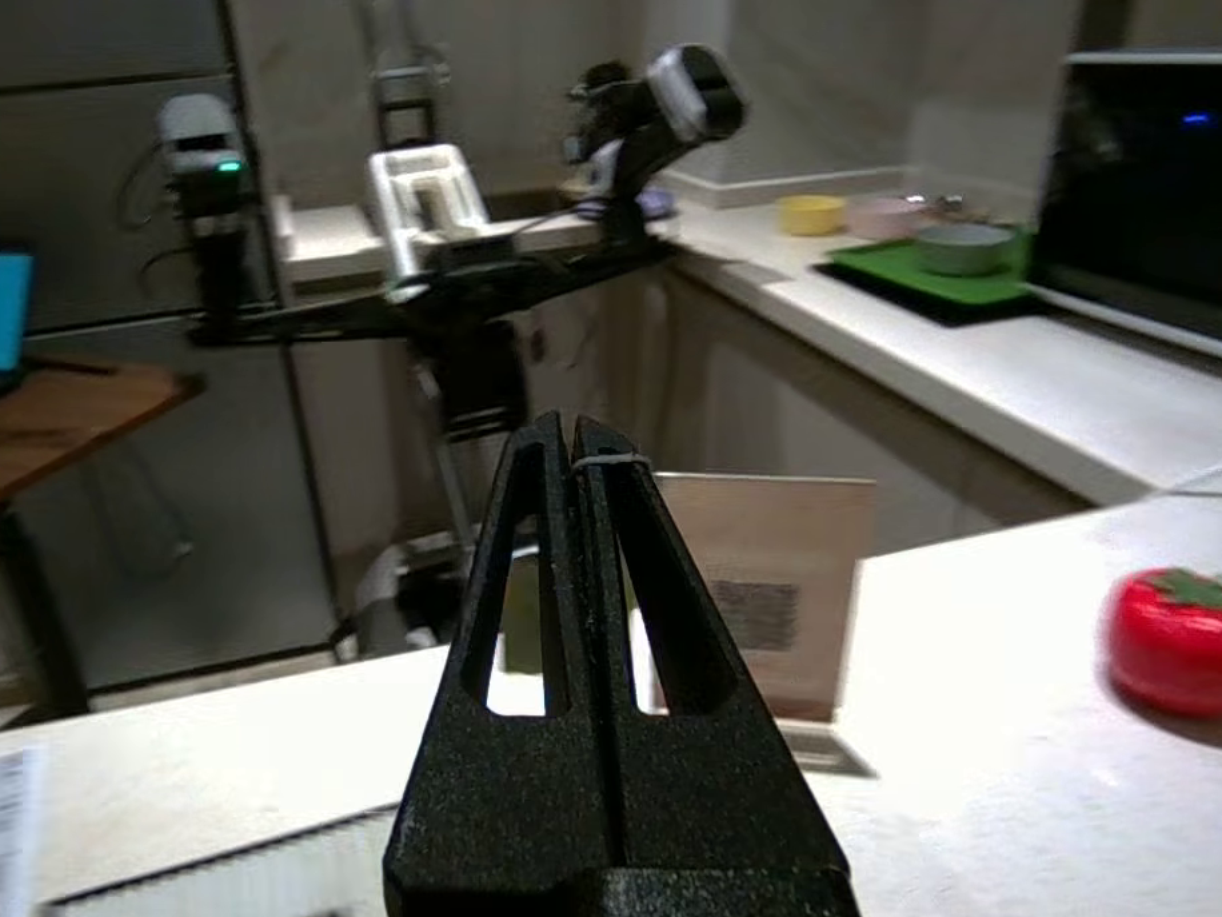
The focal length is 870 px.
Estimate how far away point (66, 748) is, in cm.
51.6
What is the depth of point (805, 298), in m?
1.16
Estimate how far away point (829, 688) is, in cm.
46.9
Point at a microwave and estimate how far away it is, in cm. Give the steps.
Position in the image: (1189, 248)
Edge pixels: (1186, 52), (1186, 345)
Size in the image = 345 - 52 = 293 px
Physical size ~ 27.4 cm
Distance from the camera = focal length * physical size / size in the image = 870 * 27.4 / 293 = 81.4 cm
